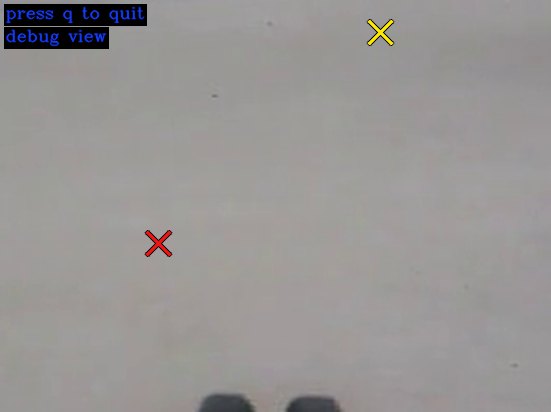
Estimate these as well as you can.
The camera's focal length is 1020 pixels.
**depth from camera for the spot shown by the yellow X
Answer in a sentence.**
The depth is 61.7 centimetres.

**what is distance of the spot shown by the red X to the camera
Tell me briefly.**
About 44.7 centimetres from the camera.

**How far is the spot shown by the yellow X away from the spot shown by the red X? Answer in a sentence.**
I get 23.9 centimetres.

